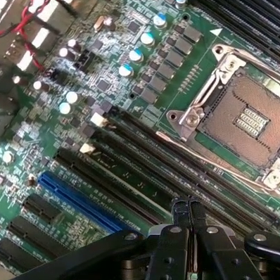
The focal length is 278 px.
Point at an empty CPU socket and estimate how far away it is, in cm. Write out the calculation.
Position in the image: (248, 120)
Edge pixels: (231, 149), (270, 91)
Span in pixels = sqrt((270 - 231)^2 + (149 - 91)^2) = 70 px
Physical span: about 4.8 cm
Distance from the camera = focal length * physical span / span in pixels = 278 * 4.8 / 70 = 19.1 cm
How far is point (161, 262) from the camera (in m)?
0.084
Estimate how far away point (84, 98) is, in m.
0.198
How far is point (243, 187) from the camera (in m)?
0.197
